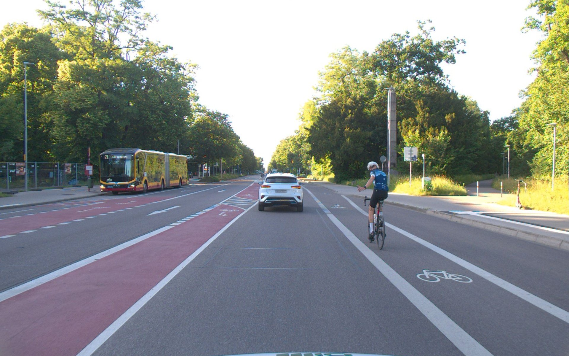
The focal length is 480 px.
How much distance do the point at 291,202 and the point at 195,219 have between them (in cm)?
411

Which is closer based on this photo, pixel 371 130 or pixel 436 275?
pixel 436 275

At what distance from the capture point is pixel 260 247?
9889mm

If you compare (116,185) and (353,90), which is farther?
(353,90)

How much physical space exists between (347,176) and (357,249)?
53537mm

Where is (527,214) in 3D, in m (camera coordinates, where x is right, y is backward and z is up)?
(8.70, -17.47, -1.38)

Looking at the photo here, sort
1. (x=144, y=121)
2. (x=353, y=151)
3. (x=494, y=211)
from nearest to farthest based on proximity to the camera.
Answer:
(x=494, y=211), (x=144, y=121), (x=353, y=151)

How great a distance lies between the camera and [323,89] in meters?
72.9

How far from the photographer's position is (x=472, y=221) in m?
15.8

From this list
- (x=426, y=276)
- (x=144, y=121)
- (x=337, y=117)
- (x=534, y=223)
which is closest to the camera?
(x=426, y=276)

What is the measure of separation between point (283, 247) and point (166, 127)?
4634 cm

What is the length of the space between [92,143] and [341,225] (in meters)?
42.5

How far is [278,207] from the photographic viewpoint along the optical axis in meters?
18.2

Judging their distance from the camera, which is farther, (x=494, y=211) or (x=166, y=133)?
(x=166, y=133)

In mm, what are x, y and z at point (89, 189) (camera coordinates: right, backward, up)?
(-16959, -40629, -1151)

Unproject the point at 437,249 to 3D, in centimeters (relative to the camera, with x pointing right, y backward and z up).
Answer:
(313, -1007, -149)

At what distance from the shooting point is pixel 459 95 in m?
60.1

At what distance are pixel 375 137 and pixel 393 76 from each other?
7.87 meters

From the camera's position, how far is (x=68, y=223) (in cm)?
1475

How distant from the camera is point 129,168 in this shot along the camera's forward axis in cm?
3424

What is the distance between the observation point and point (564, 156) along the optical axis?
30925 millimetres

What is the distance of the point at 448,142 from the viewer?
5866 centimetres

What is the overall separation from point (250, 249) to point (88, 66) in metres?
46.2
